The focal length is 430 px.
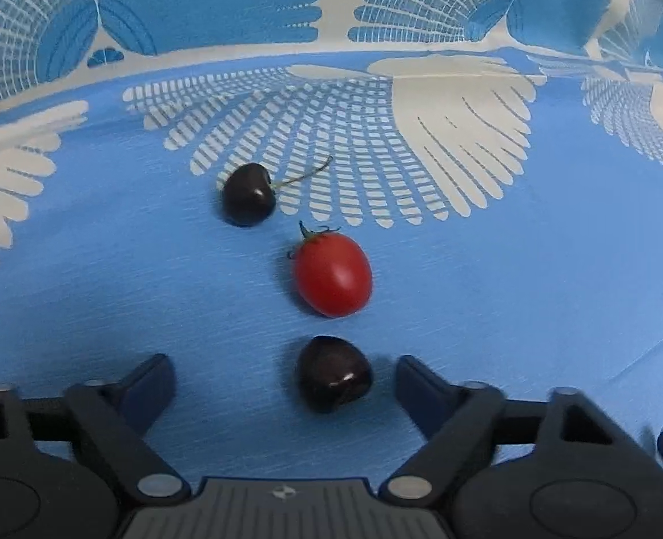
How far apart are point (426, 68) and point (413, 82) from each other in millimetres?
24

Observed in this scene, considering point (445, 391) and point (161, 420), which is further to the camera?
point (161, 420)

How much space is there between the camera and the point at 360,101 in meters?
0.229

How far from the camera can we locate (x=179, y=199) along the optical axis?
0.183 m

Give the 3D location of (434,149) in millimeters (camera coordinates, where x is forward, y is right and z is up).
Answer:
(226, 58, 66)

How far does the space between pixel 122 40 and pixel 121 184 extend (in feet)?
0.303

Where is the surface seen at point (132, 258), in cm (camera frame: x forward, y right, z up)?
(16.7, -8.4, 0.5)

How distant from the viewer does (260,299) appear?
17.0cm

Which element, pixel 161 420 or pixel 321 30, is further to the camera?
pixel 321 30

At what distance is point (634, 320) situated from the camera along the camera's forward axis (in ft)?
0.653

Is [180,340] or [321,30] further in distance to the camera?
[321,30]

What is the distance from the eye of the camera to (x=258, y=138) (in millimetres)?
206

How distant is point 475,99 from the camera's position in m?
0.253

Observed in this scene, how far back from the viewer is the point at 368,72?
241mm

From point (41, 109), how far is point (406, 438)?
9.87 inches

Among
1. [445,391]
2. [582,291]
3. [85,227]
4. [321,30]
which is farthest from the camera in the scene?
[321,30]

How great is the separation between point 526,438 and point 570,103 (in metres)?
0.289

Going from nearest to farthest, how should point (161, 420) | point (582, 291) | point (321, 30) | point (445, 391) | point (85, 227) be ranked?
point (445, 391) → point (161, 420) → point (85, 227) → point (582, 291) → point (321, 30)

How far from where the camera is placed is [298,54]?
243mm

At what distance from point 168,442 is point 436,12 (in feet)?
1.009

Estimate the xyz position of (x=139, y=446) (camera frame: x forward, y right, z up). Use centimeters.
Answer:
(6.9, -3.5, -3.4)

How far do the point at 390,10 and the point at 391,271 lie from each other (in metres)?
0.185

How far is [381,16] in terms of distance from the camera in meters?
0.249
